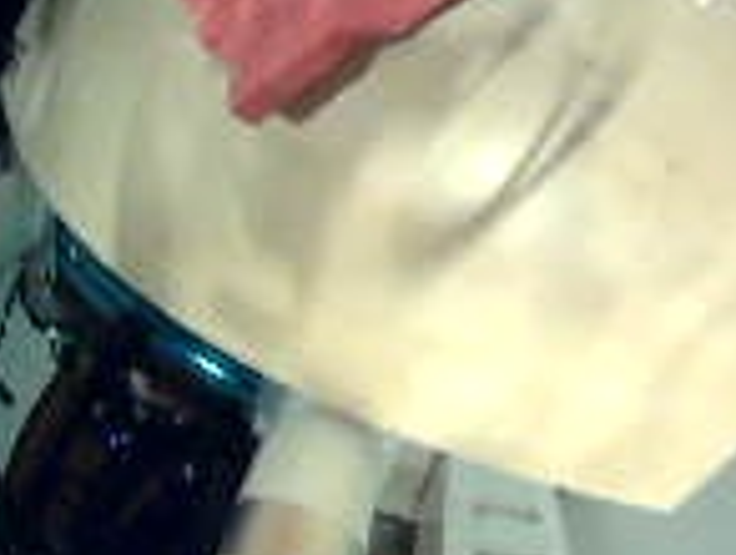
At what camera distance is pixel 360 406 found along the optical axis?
28.6 centimetres

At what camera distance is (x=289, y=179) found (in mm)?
232

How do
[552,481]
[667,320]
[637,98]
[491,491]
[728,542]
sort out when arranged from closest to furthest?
[637,98], [667,320], [552,481], [728,542], [491,491]

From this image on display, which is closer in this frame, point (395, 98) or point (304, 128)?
point (395, 98)

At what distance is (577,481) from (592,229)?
0.234m

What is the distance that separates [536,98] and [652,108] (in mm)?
62

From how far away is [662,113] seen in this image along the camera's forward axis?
5.85 inches

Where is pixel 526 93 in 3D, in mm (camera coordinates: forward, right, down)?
(173, 68, -94)

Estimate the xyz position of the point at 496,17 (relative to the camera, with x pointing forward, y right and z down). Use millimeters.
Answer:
(165, 45, -127)

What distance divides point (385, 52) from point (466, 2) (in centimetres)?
4.6

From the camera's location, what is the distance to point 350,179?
22.1 centimetres

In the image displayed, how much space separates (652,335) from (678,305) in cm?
2.8

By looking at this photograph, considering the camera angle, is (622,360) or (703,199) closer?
(703,199)

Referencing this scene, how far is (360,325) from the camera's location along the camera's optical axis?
0.841ft

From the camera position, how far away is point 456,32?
0.174 metres

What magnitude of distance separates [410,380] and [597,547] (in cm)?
107.9

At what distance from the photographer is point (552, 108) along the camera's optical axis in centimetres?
17.1

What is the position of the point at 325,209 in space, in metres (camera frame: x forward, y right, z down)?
(0.232, -0.025, -0.037)

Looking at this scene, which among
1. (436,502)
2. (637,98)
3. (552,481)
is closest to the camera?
(637,98)

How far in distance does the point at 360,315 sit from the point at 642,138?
0.195m

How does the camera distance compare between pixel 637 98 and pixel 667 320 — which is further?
pixel 667 320

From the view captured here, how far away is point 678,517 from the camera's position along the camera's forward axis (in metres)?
0.582

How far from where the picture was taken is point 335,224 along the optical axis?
0.234 meters
